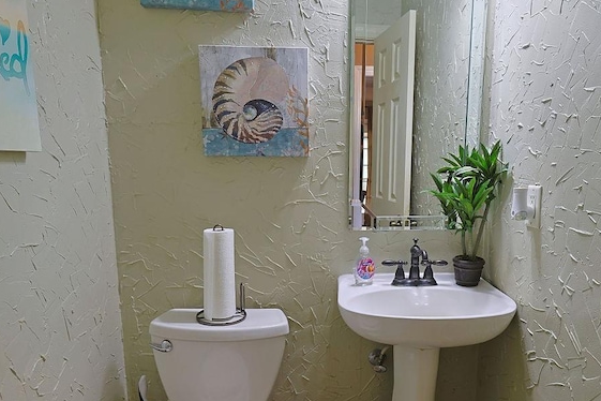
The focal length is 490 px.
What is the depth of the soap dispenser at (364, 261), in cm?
163.9
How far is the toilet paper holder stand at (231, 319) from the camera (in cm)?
155.3
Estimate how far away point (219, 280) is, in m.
1.502
